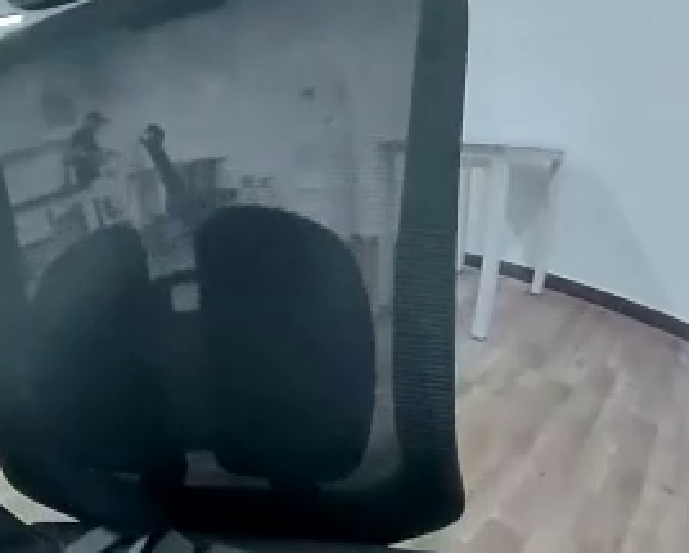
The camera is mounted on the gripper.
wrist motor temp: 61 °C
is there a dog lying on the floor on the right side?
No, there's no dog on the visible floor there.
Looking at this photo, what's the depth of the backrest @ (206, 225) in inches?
11.9 inches.
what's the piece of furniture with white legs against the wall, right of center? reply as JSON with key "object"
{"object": "table"}
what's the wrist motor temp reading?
61 °C
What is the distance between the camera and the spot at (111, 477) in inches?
Looks like 11.5 inches.
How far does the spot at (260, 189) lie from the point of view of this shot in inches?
The camera is 12.1 inches from the spot at (260, 189).
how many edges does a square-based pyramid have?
8 edges
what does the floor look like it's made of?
It looks like wood or wood-effect planks.
